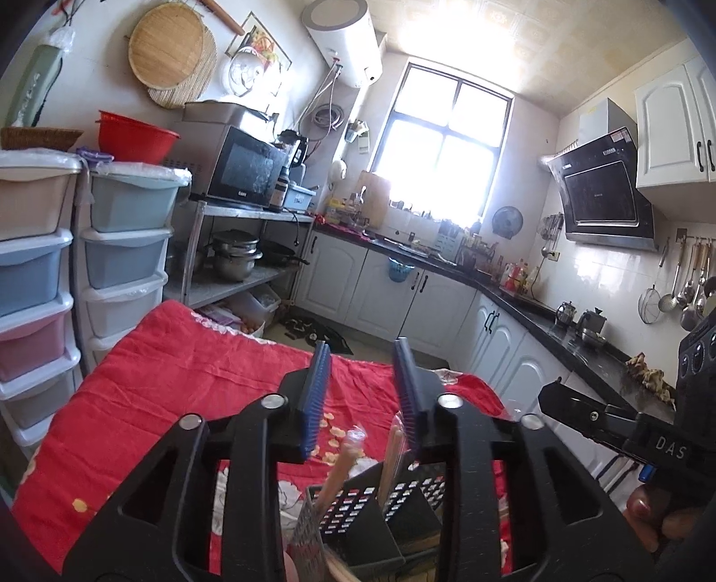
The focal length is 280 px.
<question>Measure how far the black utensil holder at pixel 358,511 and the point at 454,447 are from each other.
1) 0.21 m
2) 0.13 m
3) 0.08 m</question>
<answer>1) 0.21 m</answer>
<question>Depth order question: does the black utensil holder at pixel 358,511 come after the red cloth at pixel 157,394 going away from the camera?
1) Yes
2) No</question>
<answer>2) No</answer>
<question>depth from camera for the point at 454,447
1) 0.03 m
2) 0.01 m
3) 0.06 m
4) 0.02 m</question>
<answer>3) 0.06 m</answer>
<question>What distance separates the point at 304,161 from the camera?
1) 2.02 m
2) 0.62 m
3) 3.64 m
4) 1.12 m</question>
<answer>1) 2.02 m</answer>
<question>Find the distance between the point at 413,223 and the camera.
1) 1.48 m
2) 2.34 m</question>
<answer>2) 2.34 m</answer>
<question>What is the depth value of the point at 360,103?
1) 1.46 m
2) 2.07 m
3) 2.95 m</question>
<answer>2) 2.07 m</answer>
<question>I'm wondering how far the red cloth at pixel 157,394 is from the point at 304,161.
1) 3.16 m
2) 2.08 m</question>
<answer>2) 2.08 m</answer>
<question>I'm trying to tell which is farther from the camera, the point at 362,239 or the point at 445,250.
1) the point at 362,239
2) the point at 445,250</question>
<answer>2) the point at 445,250</answer>
